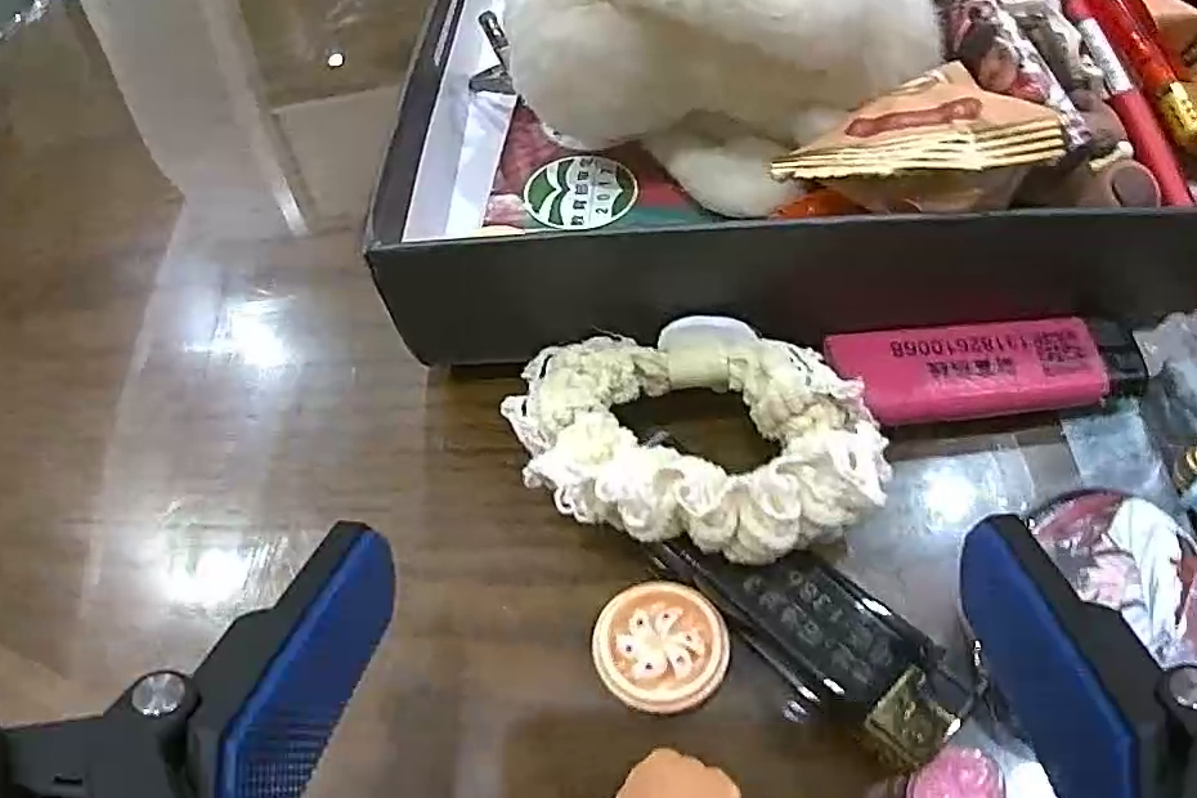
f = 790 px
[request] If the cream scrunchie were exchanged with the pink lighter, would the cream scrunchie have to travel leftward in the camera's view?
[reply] no
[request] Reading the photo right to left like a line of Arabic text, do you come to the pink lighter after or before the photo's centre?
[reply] before
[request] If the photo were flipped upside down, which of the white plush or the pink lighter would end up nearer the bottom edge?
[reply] the white plush
